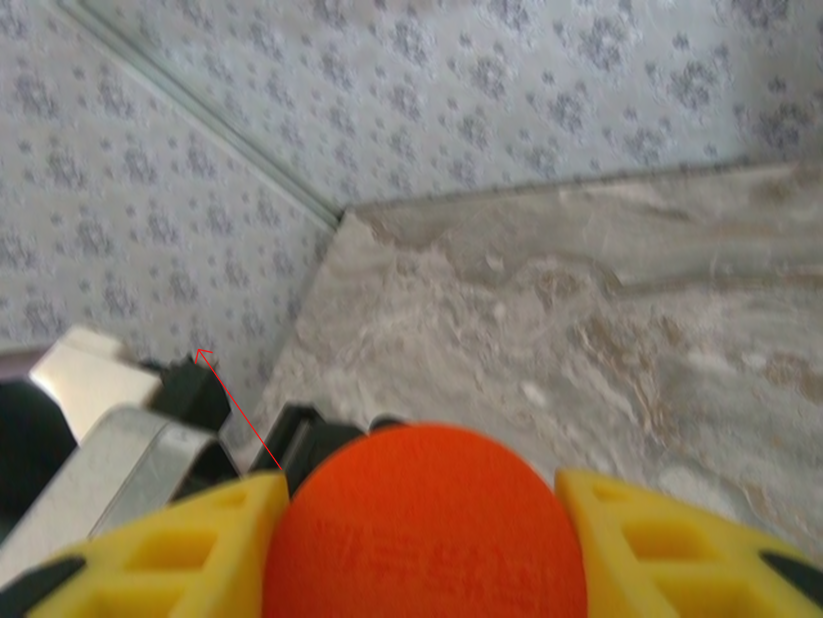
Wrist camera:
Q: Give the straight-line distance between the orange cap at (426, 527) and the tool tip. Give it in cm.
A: ~1.8cm
